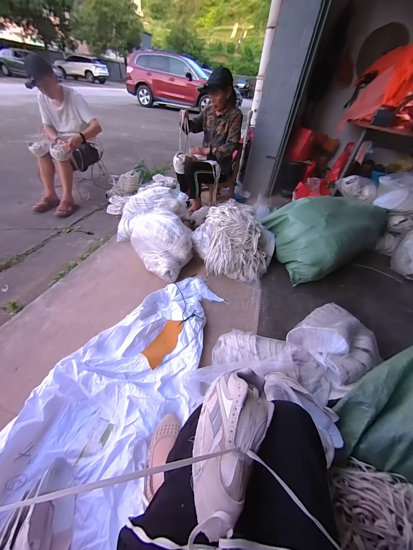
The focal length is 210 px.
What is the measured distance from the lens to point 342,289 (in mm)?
1460

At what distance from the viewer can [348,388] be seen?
70.5cm

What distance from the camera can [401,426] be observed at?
2.015 ft

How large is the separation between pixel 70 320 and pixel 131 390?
56.8 cm

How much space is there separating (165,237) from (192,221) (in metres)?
0.619

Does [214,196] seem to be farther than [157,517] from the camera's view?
Yes

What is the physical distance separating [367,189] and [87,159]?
108.10 inches

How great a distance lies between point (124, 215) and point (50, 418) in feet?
4.386

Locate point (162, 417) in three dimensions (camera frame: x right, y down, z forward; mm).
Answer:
(-158, 512, 747)

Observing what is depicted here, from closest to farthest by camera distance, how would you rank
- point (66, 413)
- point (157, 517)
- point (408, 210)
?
point (157, 517)
point (66, 413)
point (408, 210)

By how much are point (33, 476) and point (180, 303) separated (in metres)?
0.769

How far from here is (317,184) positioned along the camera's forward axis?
7.604 ft

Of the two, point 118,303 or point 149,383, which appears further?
point 118,303

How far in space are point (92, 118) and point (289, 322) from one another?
249.7 cm

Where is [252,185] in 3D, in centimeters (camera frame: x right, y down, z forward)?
(56.2, -109.6, 256.2)

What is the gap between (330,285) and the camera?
4.602 feet

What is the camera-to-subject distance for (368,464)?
62.4cm

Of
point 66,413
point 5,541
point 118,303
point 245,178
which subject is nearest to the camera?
point 5,541

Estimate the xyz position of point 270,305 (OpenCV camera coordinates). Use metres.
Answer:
(0.379, 0.179, 1.231)

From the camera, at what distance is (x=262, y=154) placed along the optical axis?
7.549 ft

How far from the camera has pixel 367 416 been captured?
636 millimetres

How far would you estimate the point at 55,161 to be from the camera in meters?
1.997

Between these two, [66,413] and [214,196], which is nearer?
[66,413]
